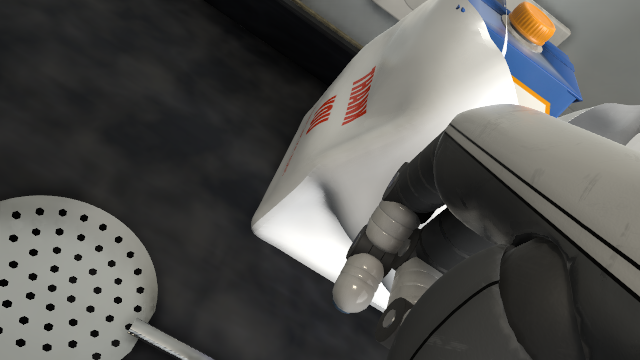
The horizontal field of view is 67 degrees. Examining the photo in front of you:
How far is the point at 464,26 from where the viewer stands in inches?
10.22

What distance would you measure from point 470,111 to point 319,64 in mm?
357

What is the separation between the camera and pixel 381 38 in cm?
38.2

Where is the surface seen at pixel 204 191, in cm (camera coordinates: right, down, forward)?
(-8.2, 0.8, 34.5)

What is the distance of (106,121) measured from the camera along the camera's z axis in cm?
33.7

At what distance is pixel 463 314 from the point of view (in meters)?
0.100

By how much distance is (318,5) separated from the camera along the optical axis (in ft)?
1.576

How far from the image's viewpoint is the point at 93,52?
0.369 m

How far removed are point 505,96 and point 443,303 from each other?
0.175 metres

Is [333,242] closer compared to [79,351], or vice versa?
[79,351]

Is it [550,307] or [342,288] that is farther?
[342,288]

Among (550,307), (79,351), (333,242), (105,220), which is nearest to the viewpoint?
(550,307)

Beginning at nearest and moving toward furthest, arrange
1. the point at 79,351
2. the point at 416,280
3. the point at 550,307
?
1. the point at 550,307
2. the point at 416,280
3. the point at 79,351

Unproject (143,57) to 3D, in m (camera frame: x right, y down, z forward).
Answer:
(-0.144, -0.100, 0.395)

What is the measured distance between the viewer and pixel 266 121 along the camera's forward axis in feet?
1.404

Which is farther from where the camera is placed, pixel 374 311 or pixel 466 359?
pixel 374 311

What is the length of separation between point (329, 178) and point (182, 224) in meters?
0.105

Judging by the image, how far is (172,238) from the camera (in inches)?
12.17

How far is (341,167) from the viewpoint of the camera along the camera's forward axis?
0.935 ft

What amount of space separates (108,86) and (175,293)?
0.552ft

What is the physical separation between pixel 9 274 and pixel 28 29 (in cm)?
19.7

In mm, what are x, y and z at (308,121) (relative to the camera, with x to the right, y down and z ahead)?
(-9, -47, 390)

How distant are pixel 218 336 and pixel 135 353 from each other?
0.048m
